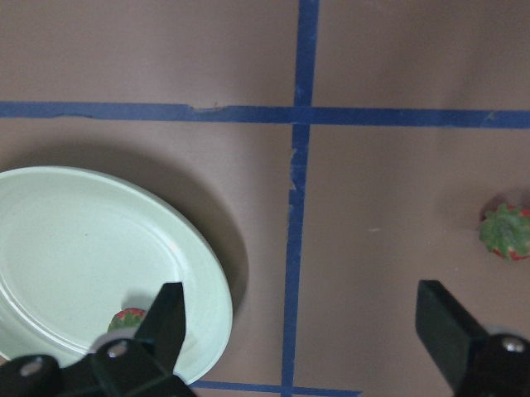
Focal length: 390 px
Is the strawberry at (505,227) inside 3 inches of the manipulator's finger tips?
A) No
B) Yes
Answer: A
